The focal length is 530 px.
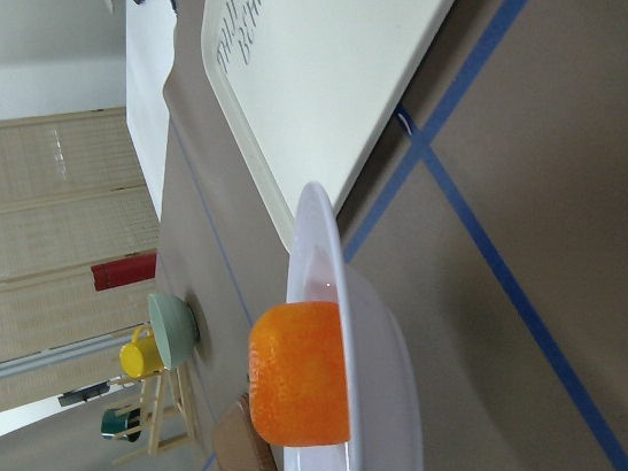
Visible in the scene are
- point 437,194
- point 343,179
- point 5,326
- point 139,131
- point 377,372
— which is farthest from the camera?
point 5,326

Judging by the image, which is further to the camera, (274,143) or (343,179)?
(274,143)

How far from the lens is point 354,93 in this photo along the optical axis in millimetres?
321

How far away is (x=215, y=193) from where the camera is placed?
638mm

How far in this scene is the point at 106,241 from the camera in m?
1.822

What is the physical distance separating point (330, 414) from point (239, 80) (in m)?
0.352

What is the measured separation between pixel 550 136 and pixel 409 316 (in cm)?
15.2

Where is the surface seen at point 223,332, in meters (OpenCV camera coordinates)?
(-0.127, 0.136, 0.747)

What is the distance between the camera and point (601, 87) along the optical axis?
19.2 centimetres

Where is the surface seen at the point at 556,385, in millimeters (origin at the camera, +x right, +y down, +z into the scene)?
(109, 68, 242)

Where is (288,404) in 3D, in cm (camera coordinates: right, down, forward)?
(-1.0, 6.9, 21.9)

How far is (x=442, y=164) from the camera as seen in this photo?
0.275 m

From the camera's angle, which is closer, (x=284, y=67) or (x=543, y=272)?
(x=543, y=272)

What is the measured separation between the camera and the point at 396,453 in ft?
0.561

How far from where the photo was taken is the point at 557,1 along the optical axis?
0.199 metres

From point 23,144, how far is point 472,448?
74.81 inches

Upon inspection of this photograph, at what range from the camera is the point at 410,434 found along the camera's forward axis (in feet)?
0.594

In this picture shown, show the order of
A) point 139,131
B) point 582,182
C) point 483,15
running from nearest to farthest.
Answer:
1. point 582,182
2. point 483,15
3. point 139,131

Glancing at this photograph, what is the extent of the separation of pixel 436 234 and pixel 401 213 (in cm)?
3.1

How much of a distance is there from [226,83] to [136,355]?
637 millimetres

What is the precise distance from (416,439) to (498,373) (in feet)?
0.351

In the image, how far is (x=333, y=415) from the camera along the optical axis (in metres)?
0.220

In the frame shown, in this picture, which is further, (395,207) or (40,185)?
(40,185)
